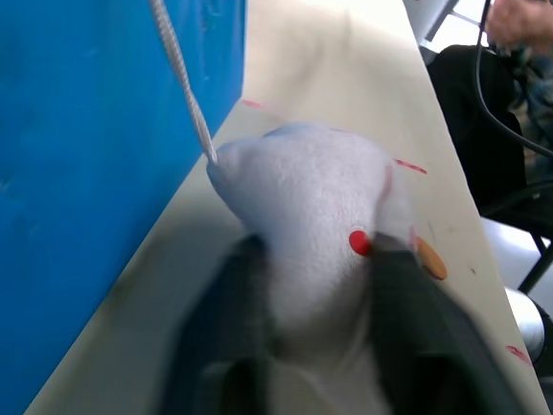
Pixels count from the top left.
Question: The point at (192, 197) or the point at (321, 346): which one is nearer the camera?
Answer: point at (321, 346)

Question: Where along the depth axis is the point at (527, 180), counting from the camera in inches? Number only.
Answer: 31.2

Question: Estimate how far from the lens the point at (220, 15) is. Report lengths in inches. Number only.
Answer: 5.5

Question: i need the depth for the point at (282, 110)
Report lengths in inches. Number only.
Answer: 7.9

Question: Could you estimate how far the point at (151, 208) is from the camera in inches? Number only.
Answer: 4.8

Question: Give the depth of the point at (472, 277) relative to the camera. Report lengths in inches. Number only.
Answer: 6.3

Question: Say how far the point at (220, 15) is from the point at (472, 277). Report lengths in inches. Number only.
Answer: 5.8

